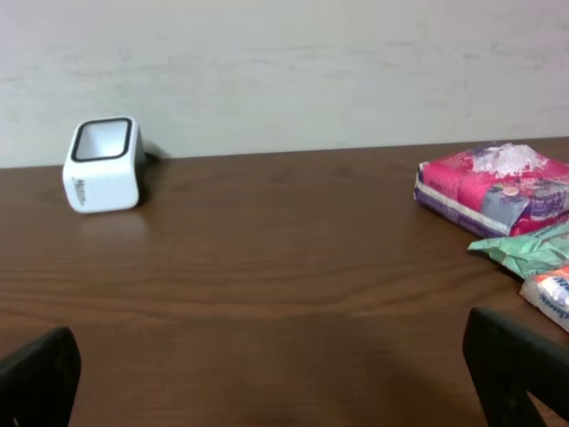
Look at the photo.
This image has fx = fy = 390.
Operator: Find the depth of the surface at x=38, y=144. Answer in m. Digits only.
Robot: 0.583
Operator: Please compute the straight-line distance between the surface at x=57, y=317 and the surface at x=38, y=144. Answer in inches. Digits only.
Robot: 15.0
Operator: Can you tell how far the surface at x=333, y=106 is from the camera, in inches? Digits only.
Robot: 22.8
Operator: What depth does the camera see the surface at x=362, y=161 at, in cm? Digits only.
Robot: 57.9
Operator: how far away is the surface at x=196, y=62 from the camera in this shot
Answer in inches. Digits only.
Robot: 20.9
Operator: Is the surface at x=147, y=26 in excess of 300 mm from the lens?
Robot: Yes.
